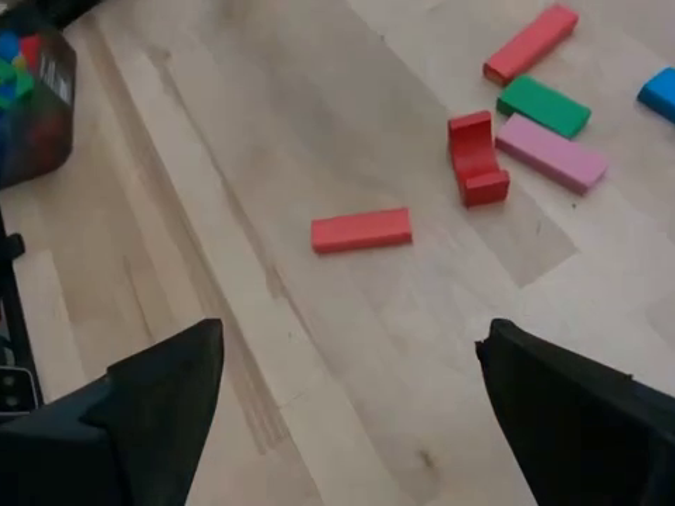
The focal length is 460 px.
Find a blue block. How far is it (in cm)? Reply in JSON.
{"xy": [674, 96], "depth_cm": 30.8}
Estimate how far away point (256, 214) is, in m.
0.391
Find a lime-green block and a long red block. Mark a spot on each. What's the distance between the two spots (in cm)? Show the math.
Lime-green block: pixel (528, 99), depth ≈ 34.0 cm
Long red block: pixel (374, 229), depth ≈ 34.1 cm
Difference in the image plane ≈ 15.2 cm
Depth difference = 34.1 - 34.0 = 0.1 cm
Straight-line distance = sqrt(difference in the image plane^2 + depth difference^2) = sqrt(15.2^2 + 0.1^2) = 15.2 cm
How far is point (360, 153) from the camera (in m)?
0.382
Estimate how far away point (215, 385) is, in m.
0.099
